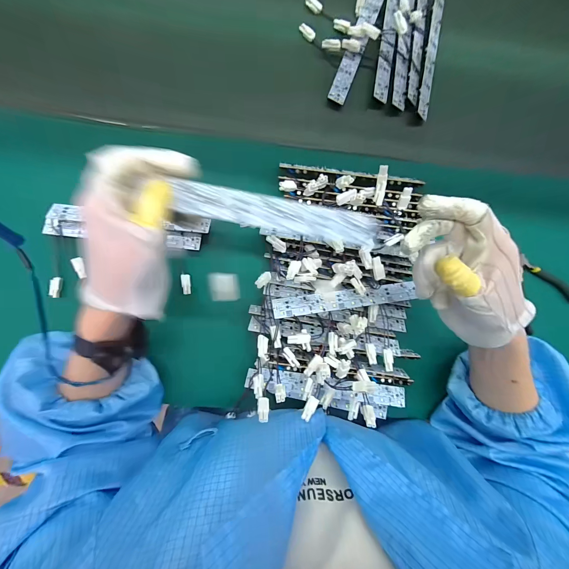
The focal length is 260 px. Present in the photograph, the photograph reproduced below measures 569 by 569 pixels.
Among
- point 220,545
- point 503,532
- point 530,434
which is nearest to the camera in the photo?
point 220,545

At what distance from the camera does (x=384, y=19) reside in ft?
1.21

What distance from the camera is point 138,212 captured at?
184mm

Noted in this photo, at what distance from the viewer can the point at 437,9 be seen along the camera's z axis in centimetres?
37.2

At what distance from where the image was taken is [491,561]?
6.26 inches

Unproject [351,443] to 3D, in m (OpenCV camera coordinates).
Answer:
(0.059, 0.142, 0.230)

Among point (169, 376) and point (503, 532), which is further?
point (169, 376)

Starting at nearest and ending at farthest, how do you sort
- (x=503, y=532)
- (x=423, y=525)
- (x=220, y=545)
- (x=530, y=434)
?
(x=220, y=545), (x=423, y=525), (x=503, y=532), (x=530, y=434)

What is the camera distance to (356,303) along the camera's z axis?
314mm

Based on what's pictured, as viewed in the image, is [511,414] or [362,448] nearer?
[362,448]

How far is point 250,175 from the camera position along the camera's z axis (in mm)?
528

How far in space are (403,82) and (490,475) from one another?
508 millimetres

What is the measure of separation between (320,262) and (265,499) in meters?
0.23

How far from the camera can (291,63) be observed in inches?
18.13

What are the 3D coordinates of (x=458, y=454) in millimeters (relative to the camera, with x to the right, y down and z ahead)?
(186, 182, 276)

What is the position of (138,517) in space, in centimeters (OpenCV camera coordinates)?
(-11.0, 17.6, 19.5)

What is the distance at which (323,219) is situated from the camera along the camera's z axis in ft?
0.70

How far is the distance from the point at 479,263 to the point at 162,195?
261 mm

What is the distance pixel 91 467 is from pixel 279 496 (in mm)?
188

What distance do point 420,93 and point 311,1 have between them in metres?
0.20

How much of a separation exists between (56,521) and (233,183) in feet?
1.68

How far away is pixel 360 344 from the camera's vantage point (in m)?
0.33

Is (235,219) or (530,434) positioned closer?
(235,219)
